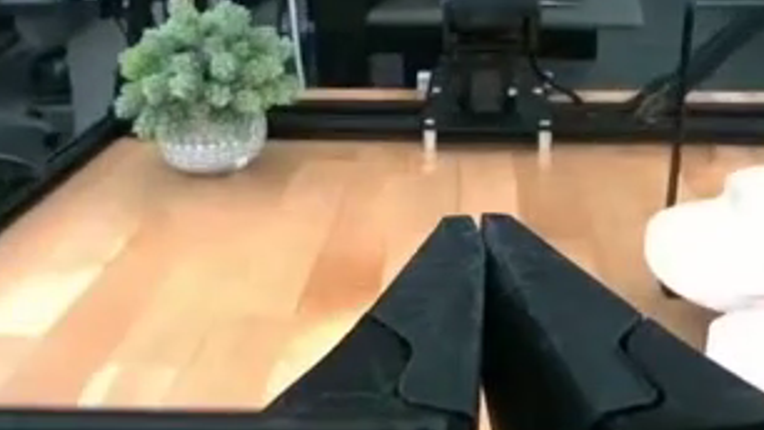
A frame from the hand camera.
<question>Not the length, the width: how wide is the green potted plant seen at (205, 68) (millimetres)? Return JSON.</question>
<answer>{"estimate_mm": 124}</answer>
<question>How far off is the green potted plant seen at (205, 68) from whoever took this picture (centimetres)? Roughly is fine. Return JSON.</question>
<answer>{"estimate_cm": 64}</answer>
